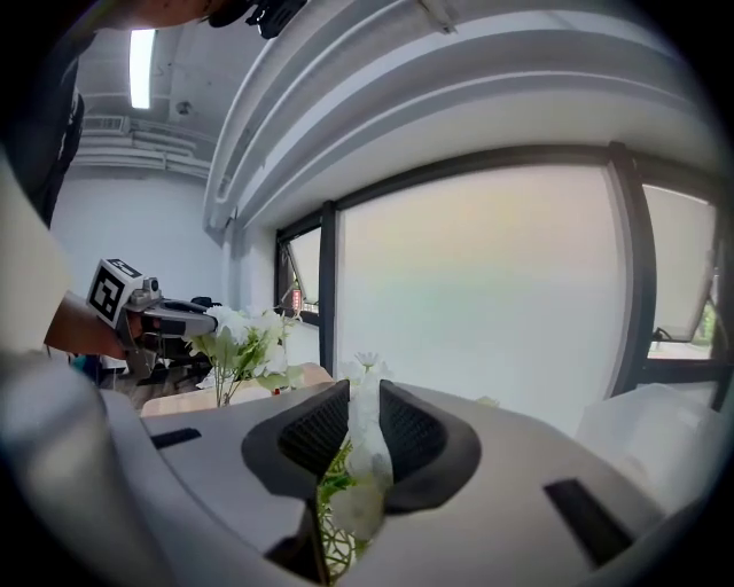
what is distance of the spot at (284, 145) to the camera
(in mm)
759 mm.

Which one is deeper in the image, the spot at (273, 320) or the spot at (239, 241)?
The spot at (239, 241).

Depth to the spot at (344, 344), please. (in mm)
1196 mm.

